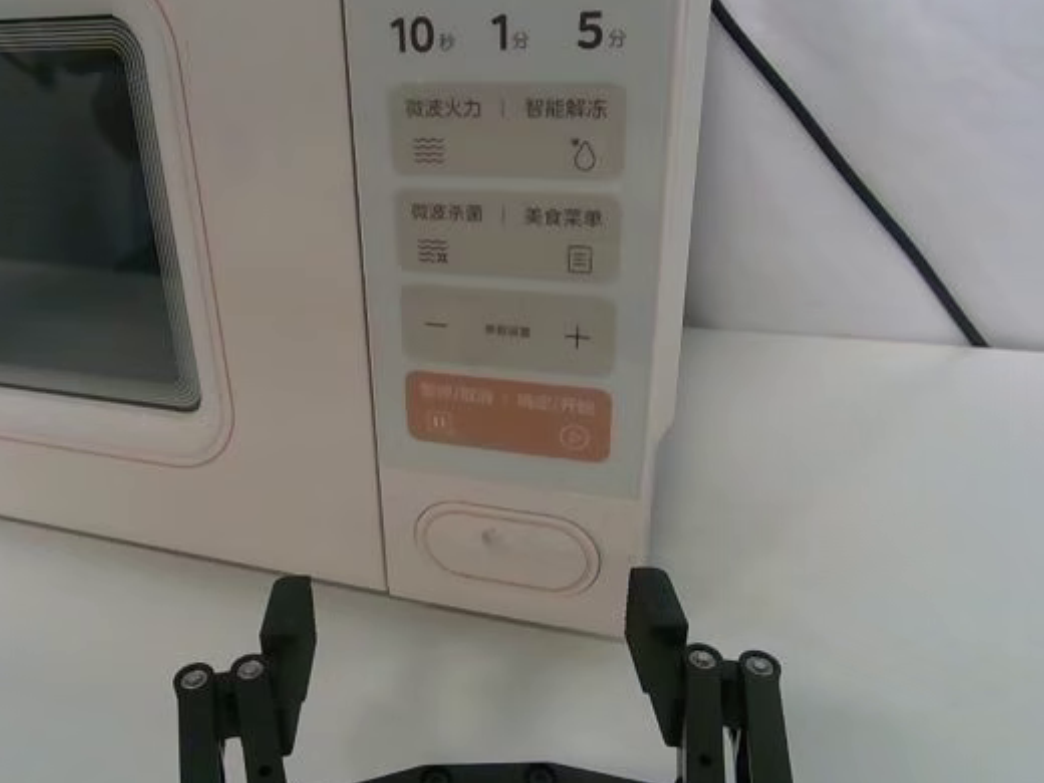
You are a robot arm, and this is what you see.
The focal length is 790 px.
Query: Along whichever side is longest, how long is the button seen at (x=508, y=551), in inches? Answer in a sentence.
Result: The real-world length of the button seen at (x=508, y=551) comes to approximately 2.3 in.
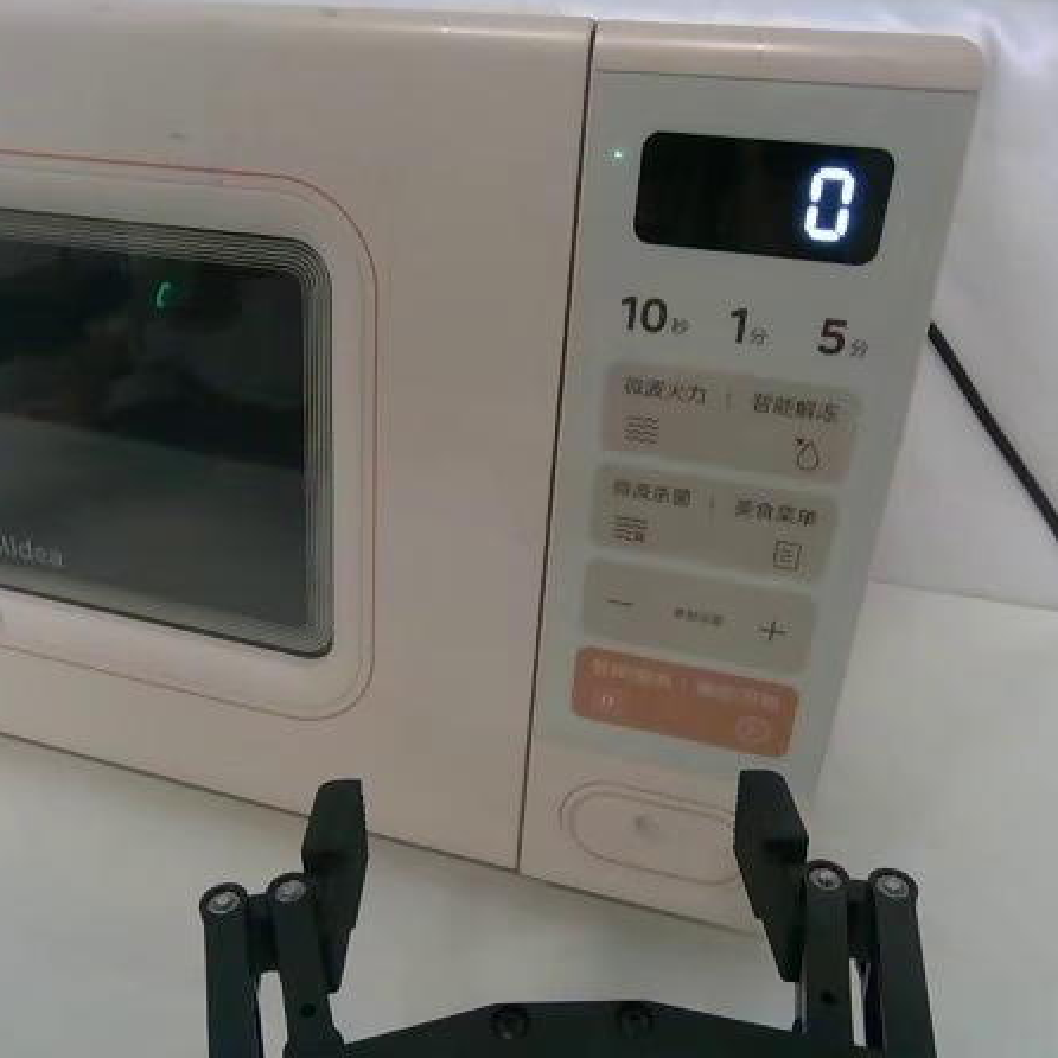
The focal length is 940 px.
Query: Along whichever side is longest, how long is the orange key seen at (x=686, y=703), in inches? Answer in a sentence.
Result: The real-world length of the orange key seen at (x=686, y=703) comes to approximately 2.3 in.
